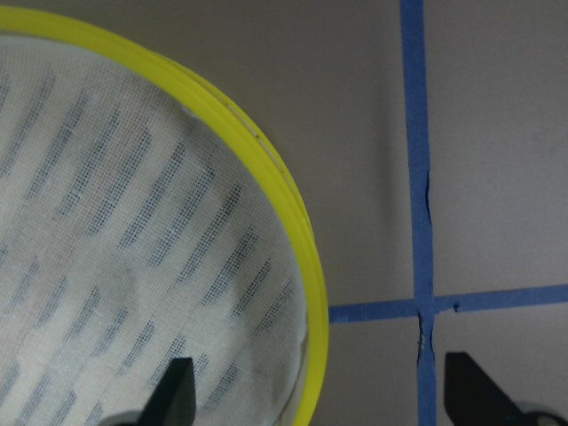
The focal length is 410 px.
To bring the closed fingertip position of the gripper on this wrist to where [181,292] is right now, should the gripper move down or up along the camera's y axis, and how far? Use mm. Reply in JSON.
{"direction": "up", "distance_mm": 24}

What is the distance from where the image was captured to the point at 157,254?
17.7 cm

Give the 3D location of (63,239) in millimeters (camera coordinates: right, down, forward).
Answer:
(-97, 12, 175)

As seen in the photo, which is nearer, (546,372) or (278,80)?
(278,80)

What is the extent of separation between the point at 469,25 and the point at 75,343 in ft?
0.733

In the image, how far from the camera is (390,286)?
8.07 inches

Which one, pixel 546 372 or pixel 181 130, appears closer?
pixel 181 130

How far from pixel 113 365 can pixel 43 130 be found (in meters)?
0.106

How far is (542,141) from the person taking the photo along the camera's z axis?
18.8 centimetres

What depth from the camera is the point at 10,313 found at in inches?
7.16

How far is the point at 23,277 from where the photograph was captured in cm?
18.0

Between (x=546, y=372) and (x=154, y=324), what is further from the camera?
(x=546, y=372)

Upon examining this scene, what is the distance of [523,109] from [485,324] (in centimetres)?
10.8

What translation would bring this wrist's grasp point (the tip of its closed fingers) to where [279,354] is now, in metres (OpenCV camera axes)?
(-0.015, 0.003, 0.021)

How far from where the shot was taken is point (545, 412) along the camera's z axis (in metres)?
0.224

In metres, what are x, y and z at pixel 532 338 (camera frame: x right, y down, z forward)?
(0.127, 0.067, 0.213)

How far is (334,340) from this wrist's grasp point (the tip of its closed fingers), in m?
0.054

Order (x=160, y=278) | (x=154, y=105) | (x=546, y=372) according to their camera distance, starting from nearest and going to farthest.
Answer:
(x=154, y=105), (x=160, y=278), (x=546, y=372)

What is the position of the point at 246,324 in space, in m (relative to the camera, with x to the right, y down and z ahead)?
(-0.019, 0.051, 0.182)

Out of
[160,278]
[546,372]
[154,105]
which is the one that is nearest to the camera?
[154,105]

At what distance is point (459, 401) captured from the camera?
0.434ft

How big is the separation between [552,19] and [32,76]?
0.216 m

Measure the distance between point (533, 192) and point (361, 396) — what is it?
136 mm

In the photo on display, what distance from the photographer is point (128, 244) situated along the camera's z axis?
0.176 metres

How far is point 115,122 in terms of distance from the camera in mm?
162

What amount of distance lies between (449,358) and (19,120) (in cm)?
18.5

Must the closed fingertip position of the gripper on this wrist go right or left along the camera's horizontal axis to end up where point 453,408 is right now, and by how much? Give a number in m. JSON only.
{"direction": "right", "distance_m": 0.044}
